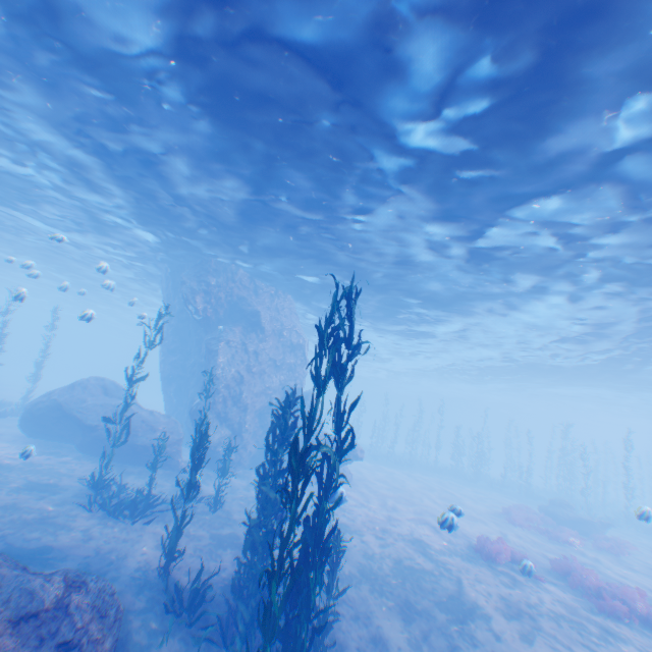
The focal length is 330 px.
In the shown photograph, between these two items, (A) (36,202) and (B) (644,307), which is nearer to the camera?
(B) (644,307)

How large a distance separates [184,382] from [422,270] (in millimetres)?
18442

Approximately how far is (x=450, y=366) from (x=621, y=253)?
98.9ft

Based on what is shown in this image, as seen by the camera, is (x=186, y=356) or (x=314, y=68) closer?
(x=314, y=68)

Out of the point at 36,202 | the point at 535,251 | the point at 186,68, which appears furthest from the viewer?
the point at 36,202

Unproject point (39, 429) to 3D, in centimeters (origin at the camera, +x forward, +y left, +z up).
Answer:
(1800, 1583, -571)

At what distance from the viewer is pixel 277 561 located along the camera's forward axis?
575 cm

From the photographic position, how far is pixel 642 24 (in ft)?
19.8

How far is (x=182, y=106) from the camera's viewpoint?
992 cm

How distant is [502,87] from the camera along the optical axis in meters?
7.57

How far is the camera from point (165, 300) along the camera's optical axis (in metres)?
25.7

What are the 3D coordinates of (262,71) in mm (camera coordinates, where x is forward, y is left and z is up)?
(8359, 1633, 6518)

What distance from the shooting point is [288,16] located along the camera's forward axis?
23.1 ft

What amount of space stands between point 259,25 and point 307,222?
311 inches

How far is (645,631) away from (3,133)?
94.9 feet

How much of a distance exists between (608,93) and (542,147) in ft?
5.56

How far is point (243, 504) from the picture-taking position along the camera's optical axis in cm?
1459

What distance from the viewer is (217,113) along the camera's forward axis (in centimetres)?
993

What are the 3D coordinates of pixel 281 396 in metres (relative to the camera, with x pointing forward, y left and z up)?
(23.98, 3.26, -5.21)

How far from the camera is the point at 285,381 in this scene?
78.6ft

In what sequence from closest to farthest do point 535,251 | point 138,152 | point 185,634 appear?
point 185,634 < point 138,152 < point 535,251

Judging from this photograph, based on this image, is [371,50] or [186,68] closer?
[371,50]

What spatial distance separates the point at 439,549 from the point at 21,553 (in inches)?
557
